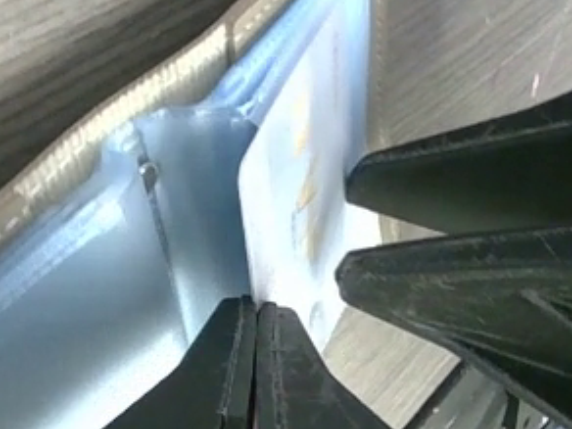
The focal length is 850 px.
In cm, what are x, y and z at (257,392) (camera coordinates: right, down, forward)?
(-0.4, 2.2, 10.4)

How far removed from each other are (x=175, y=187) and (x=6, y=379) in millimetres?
40

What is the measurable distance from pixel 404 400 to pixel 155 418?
207 millimetres

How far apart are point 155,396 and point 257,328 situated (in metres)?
0.034

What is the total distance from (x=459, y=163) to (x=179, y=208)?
0.229 feet

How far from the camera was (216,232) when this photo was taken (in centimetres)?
14.4

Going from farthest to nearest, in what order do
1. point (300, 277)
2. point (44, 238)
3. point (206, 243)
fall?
point (300, 277) → point (206, 243) → point (44, 238)

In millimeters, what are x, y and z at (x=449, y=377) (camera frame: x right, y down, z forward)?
(62, 61, 321)

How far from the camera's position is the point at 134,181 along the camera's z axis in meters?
0.134

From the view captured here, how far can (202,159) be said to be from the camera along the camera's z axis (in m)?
0.137

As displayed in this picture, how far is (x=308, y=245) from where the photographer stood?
0.564 feet

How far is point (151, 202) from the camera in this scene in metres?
0.138

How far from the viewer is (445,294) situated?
6.64 inches

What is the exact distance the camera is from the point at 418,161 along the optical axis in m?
0.183

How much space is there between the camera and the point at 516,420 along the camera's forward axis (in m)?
0.376

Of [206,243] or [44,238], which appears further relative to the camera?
[206,243]

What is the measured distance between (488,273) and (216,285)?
5.2 cm

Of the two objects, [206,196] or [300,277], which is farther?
[300,277]

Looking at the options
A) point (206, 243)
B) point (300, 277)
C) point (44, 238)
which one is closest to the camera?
point (44, 238)

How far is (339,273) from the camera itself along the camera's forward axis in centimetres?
17.3

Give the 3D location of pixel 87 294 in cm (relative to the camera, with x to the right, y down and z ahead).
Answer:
(-3.1, 1.3, 13.3)

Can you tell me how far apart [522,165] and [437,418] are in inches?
6.35

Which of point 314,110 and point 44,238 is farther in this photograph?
point 314,110
